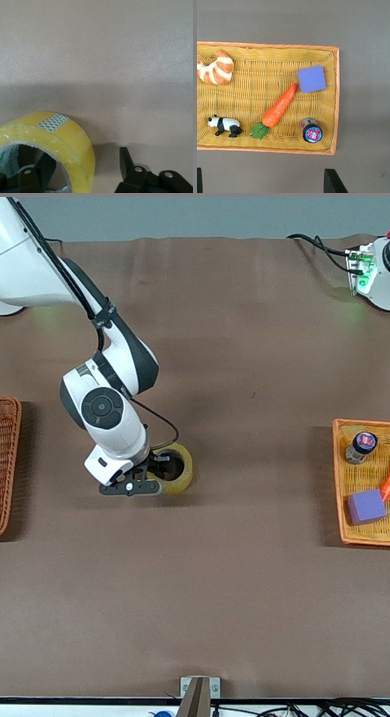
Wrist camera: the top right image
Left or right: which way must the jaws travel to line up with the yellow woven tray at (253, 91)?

Left.

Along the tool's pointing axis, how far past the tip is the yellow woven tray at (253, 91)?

Looks like 0.436 m.

